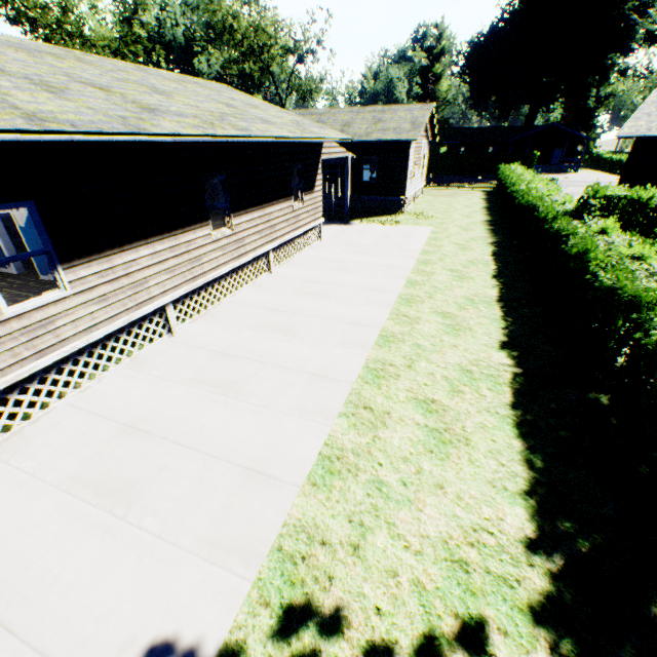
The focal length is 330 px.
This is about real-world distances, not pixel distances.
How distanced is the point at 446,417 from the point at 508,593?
8.73ft

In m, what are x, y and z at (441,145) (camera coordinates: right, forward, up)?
(24.15, 69.94, 39.01)

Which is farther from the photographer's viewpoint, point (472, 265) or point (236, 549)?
point (472, 265)

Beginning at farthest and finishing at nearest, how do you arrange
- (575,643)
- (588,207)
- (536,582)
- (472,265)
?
1. (472,265)
2. (588,207)
3. (536,582)
4. (575,643)

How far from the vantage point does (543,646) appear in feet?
10.5

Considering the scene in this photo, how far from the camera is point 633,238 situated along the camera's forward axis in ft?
26.1

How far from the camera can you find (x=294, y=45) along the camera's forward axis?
6234 cm

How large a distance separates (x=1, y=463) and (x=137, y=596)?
11.4 feet

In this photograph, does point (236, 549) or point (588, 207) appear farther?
point (588, 207)

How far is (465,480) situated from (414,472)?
729mm

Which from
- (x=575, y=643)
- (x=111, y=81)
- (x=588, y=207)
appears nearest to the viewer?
(x=575, y=643)

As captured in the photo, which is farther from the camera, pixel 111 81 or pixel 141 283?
pixel 111 81

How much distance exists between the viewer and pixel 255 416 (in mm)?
5965

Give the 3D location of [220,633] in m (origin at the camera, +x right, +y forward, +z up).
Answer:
(-1.09, 3.31, -3.08)

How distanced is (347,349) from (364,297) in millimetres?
3150

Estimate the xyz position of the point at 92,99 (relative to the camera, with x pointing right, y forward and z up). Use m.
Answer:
(-4.33, 6.04, 4.22)

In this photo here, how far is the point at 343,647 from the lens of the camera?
322cm

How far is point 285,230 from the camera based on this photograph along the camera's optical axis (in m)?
13.0

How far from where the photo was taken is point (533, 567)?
12.5ft

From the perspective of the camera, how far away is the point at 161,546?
4.04 meters

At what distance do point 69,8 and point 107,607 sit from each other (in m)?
51.0

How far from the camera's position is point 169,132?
5.84 m

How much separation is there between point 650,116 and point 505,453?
20466 mm
